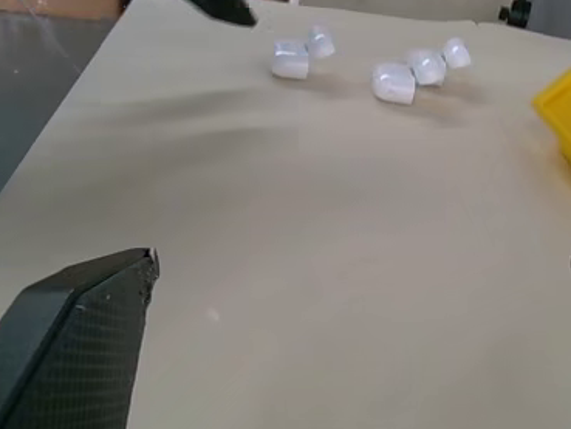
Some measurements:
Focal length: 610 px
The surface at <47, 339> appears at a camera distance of 0.069 meters.
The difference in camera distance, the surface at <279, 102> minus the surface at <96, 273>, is 0.349 meters.
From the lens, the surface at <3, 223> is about 0.270 meters away.
